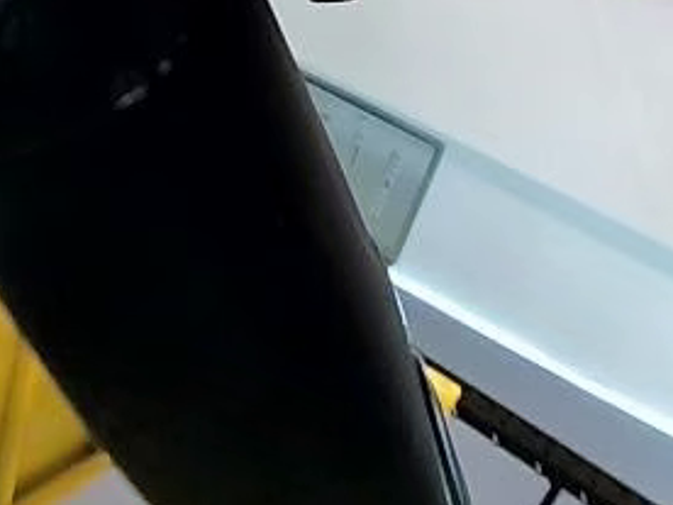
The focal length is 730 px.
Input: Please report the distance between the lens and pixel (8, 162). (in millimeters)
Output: 84 millimeters
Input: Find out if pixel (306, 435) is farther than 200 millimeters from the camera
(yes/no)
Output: no
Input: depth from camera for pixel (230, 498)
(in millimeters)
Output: 83 millimeters
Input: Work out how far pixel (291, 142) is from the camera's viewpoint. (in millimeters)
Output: 95 millimeters
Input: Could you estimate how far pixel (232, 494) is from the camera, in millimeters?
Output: 82 millimeters
